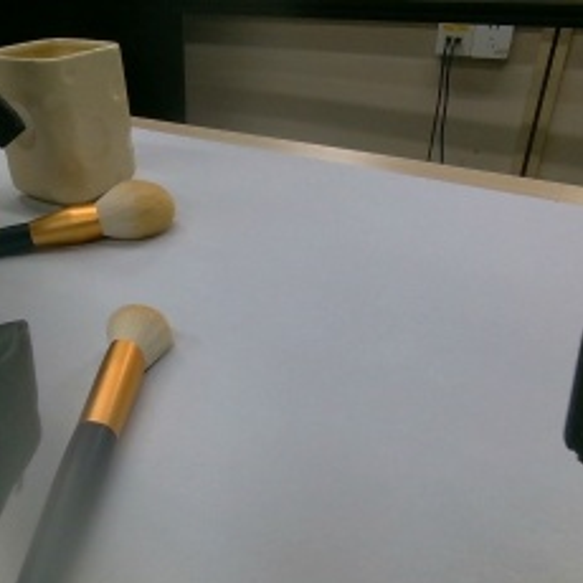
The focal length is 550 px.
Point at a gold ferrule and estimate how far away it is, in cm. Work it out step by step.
Location: (117, 381)
Edges: (96, 376), (134, 391)
Apparent span = sqrt((134 - 96)^2 + (391 - 376)^2) = 41 px
True span ≈ 1.7 cm
Depth = focal length * true span / apparent span = 550 * 1.7 / 41 = 22.8 cm
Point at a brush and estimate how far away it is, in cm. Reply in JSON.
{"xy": [133, 211], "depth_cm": 36.3}
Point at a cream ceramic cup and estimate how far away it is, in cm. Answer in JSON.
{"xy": [54, 77], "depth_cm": 37.1}
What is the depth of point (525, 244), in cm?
35.2
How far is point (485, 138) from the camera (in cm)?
142.5
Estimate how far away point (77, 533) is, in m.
0.19
